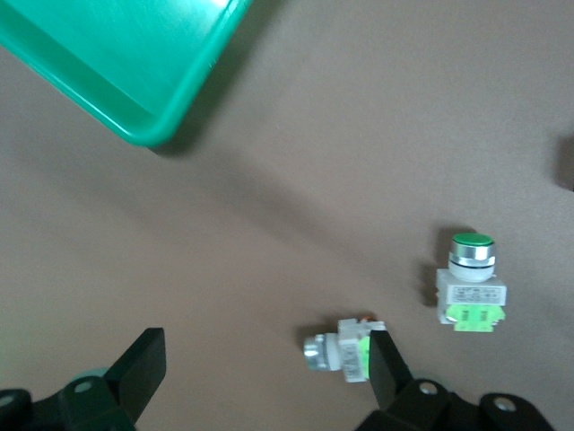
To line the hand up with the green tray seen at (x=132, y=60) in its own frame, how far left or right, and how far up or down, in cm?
Left: 10.5 centimetres; up: 17.0 centimetres.
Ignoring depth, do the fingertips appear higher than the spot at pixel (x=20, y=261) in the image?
No.
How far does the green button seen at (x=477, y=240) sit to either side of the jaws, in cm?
Right: 13.4 centimetres.
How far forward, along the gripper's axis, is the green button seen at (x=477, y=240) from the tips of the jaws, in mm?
Roughly 68 millimetres.
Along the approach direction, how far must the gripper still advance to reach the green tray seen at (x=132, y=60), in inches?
Roughly 4.0 inches.
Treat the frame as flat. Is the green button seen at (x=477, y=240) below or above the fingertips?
Above.
